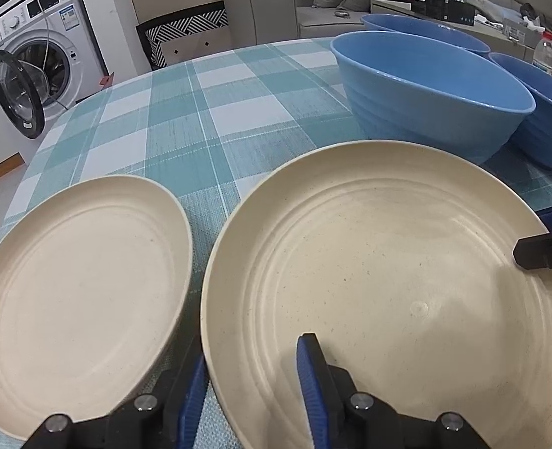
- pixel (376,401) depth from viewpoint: 0.071 meters
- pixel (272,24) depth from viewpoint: 1.010 meters
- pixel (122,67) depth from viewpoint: 1.155 meters
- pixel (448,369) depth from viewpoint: 0.117 meters
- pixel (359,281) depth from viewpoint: 0.150 meters
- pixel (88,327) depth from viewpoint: 0.153 meters
